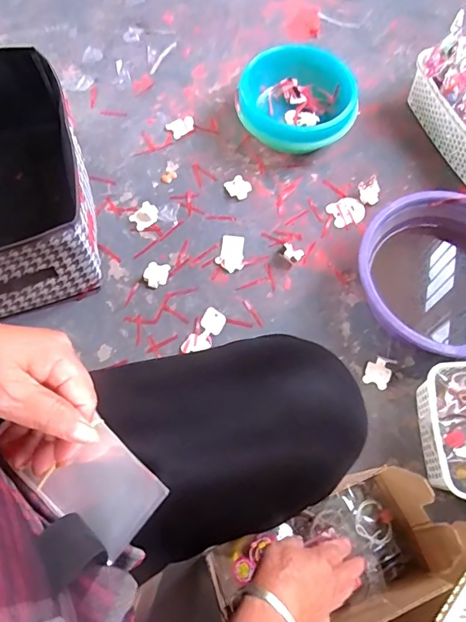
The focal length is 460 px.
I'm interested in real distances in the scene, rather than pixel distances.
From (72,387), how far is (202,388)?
0.09 metres

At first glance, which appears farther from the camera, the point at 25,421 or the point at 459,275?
the point at 459,275

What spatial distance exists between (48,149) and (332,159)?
0.59 m

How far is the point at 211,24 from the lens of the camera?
107.6 centimetres

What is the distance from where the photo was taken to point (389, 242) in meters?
0.83

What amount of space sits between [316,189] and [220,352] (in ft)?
2.13

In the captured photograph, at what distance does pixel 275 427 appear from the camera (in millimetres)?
323

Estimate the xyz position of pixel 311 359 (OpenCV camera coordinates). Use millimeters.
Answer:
(58, 36, 337)

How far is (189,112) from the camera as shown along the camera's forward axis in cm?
99.7

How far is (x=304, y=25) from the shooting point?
1.07 meters

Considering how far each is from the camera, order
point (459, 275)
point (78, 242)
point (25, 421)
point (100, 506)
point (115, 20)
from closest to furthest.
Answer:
1. point (25, 421)
2. point (100, 506)
3. point (78, 242)
4. point (459, 275)
5. point (115, 20)

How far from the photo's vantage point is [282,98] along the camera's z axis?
3.094 feet

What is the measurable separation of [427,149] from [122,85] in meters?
0.67

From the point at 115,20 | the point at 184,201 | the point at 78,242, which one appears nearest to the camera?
the point at 78,242

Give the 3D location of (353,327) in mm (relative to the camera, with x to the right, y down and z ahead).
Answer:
(213, 29, 807)

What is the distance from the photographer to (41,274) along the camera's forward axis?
739mm

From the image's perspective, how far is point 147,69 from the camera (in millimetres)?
1031

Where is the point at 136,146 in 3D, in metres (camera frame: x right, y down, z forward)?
(-0.200, -0.339, 0.942)

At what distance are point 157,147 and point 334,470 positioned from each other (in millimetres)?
792

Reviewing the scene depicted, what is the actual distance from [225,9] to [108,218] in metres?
0.66

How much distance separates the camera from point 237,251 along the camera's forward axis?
33.79 inches

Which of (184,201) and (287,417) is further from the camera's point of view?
(184,201)
